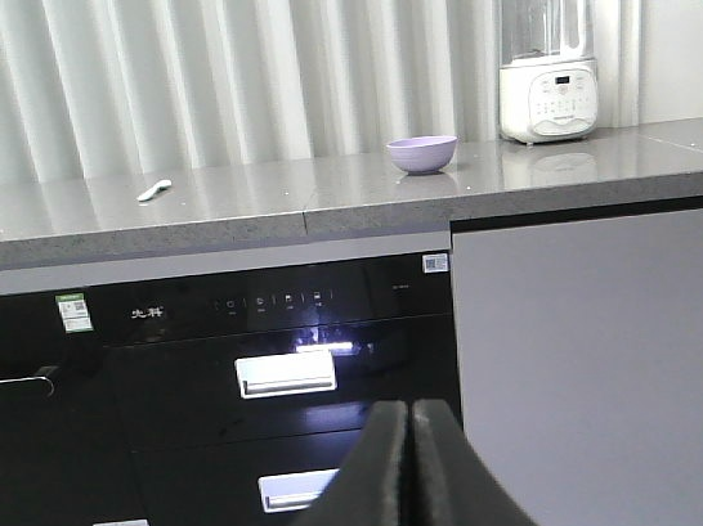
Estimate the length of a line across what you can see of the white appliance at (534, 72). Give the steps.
True span ≈ 20.4 cm
Edge pixels: (500, 72), (595, 72)
Span in the image = 595 − 500 = 95 px
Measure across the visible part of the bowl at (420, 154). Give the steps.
True span ≈ 11.5 cm
Edge pixels: (391, 156), (452, 153)
Span in the image = √((452 − 391)² + (156 − 153)²) = 61 px
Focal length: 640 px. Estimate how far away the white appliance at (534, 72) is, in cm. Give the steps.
Depth = focal length × true span ÷ span in the image = 640 × 20.4 ÷ 95 = 137.4 cm
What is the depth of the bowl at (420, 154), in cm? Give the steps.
Depth = focal length × true span ÷ span in the image = 640 × 11.5 ÷ 61 = 120.7 cm
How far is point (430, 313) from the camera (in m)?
1.081
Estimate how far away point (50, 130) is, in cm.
160.5
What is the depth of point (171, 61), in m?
1.537
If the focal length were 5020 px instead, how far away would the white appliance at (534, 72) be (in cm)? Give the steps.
Depth = focal length × true span ÷ span in the image = 5020 × 20.4 ÷ 95 = 1078.0 cm
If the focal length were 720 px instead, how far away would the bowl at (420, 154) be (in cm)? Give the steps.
Depth = focal length × true span ÷ span in the image = 720 × 11.5 ÷ 61 = 135.7 cm
